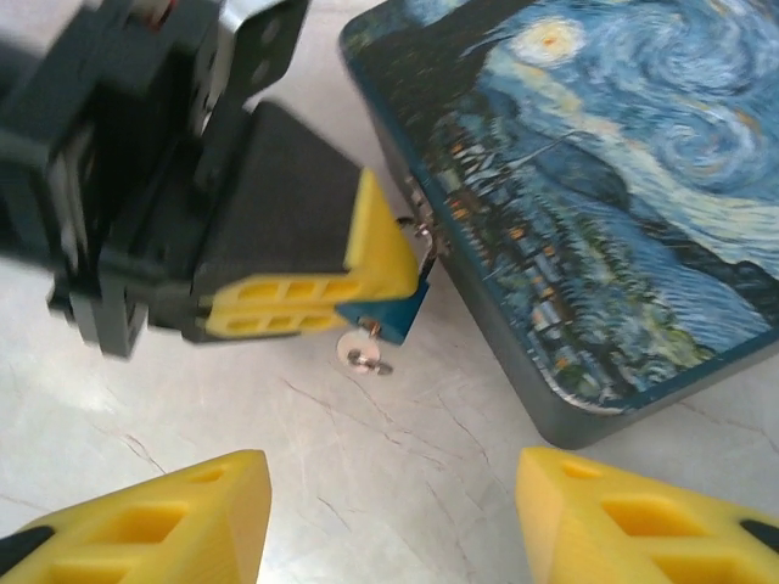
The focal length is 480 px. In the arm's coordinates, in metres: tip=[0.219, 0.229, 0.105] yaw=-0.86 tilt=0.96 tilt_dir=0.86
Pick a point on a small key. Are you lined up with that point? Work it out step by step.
Small key: pixel (358, 357)
Going straight down, the gripper lands at: (446, 506)
Error right in the image ≈ -0.033 m
Error up in the image ≈ 0.060 m
Image right, in the arm's axes = (cos(yaw), sin(yaw)) = (cos(-0.86), sin(-0.86)) = (0.652, -0.758)
Image up, in the arm's axes = (-sin(yaw), cos(yaw)) = (0.758, 0.652)
Move = error right × image right + error up × image up = -0.033 × (0.652, -0.758) + 0.060 × (0.758, 0.652) = (0.024, 0.064) m
New position = tip + move = (0.219, 0.229) + (0.024, 0.064) = (0.243, 0.293) m
Length of the move = √(0.024² + 0.064²) = 0.068 m
Lined up (within 0.02 m)? 0.068 ≥ 0.02, so no
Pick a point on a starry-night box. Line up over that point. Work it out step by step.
Starry-night box: pixel (609, 183)
Going straight down, the gripper lands at: (446, 506)
Error right in the image ≈ 0.058 m
Error up in the image ≈ 0.074 m
Image right, in the arm's axes = (cos(yaw), sin(yaw)) = (cos(-0.86), sin(-0.86)) = (0.652, -0.758)
Image up, in the arm's axes = (-sin(yaw), cos(yaw)) = (0.758, 0.652)
Move = error right × image right + error up × image up = 0.058 × (0.652, -0.758) + 0.074 × (0.758, 0.652) = (0.094, 0.004) m
New position = tip + move = (0.219, 0.229) + (0.094, 0.004) = (0.313, 0.233) m
Length of the move = √(0.094² + 0.004²) = 0.094 m
Lined up before moving (within 0.02 m)? 0.094 ≥ 0.02, so no
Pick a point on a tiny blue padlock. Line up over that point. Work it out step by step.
Tiny blue padlock: pixel (396, 314)
Going straight down, the gripper lands at: (446, 506)
Error right in the image ≈ -0.006 m
Error up in the image ≈ 0.054 m
Image right, in the arm's axes = (cos(yaw), sin(yaw)) = (cos(-0.86), sin(-0.86)) = (0.652, -0.758)
Image up, in the arm's axes = (-sin(yaw), cos(yaw)) = (0.758, 0.652)
Move = error right × image right + error up × image up = -0.006 × (0.652, -0.758) + 0.054 × (0.758, 0.652) = (0.037, 0.040) m
New position = tip + move = (0.219, 0.229) + (0.037, 0.040) = (0.256, 0.269) m
Length of the move = √(0.037² + 0.040²) = 0.054 m
Lined up before moving (within 0.02 m)? 0.054 ≥ 0.02, so no
